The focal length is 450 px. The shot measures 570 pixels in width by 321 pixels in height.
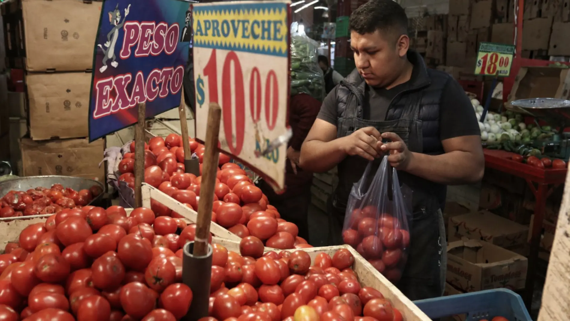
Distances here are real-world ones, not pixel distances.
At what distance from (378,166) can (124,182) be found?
1.47 meters

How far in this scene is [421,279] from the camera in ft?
7.32

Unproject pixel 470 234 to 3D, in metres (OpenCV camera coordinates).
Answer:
(1.74, 0.69, 4.19)

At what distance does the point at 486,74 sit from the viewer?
16.0 feet

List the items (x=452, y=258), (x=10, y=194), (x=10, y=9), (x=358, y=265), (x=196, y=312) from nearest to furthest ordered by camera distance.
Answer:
(x=196, y=312)
(x=358, y=265)
(x=10, y=194)
(x=452, y=258)
(x=10, y=9)

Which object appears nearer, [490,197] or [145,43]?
[145,43]

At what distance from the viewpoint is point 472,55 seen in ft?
21.8

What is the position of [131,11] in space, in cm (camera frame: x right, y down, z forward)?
(-72, -70, 211)

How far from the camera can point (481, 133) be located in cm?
494

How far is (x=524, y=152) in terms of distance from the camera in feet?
13.4

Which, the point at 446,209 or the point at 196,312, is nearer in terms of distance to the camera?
the point at 196,312

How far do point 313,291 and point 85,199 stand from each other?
209cm

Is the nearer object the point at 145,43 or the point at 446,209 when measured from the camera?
the point at 145,43

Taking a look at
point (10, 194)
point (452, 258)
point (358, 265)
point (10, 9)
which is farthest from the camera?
point (10, 9)

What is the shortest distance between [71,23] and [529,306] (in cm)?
474

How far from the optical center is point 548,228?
424 cm

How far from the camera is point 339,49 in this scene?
800cm

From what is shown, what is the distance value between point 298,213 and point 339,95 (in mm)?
1792

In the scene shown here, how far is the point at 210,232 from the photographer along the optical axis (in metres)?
1.98

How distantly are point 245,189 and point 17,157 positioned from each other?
4980mm

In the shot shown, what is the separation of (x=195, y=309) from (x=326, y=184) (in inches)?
210

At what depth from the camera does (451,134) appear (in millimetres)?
2150

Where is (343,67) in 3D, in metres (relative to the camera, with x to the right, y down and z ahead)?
(1.04, -1.65, 7.97)
